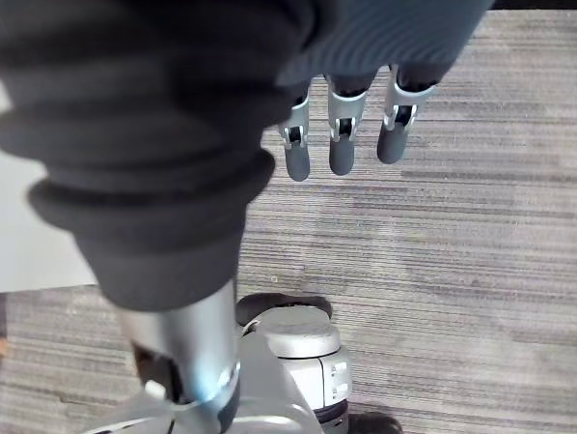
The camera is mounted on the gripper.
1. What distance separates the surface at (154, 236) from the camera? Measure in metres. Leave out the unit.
0.057
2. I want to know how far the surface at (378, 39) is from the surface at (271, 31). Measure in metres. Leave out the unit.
0.033
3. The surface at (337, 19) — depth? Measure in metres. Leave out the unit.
0.064
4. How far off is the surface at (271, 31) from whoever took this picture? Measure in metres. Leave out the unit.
0.052
